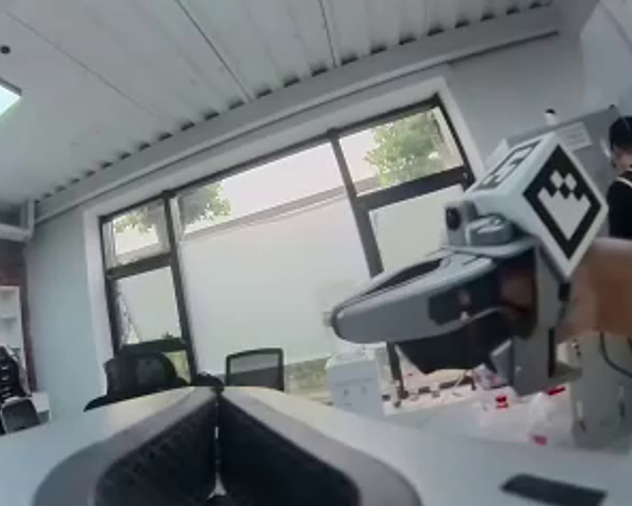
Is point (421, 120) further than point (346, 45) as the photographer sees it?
Yes

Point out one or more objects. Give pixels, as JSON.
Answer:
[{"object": "windows", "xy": [274, 244]}]

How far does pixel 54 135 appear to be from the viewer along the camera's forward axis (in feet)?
6.16

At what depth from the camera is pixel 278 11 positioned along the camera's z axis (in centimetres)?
166.0

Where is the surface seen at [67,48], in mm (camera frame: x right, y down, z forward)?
(-1323, -1183, 1245)

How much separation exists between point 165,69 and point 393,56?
1.71 meters

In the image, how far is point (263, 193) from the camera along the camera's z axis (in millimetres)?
2853

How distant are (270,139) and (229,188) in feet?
2.10

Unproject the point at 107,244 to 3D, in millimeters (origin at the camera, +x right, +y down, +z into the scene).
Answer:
(-2218, -68, 3002)

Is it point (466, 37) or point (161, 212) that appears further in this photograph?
point (161, 212)

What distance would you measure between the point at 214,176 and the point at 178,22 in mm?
1548

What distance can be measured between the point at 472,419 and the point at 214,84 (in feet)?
9.71

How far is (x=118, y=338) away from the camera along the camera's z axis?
2.90 meters

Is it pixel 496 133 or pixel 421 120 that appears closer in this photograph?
pixel 496 133

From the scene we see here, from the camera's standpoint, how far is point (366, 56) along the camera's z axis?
2.35 metres

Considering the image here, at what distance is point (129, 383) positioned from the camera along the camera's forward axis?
3.620 ft

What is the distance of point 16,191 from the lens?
7.693ft

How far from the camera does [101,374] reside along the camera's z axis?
257.1 centimetres
